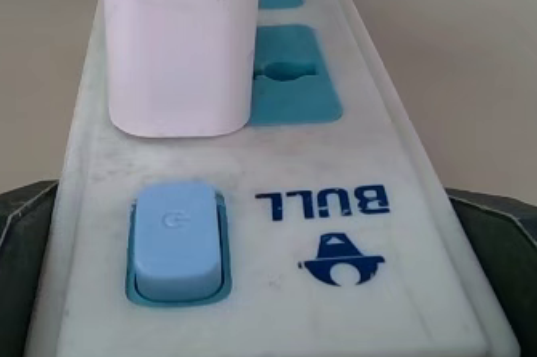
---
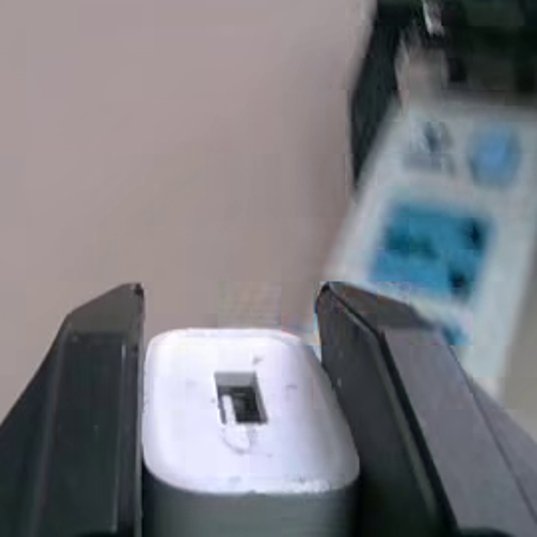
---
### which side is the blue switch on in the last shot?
Right

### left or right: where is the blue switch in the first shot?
Left

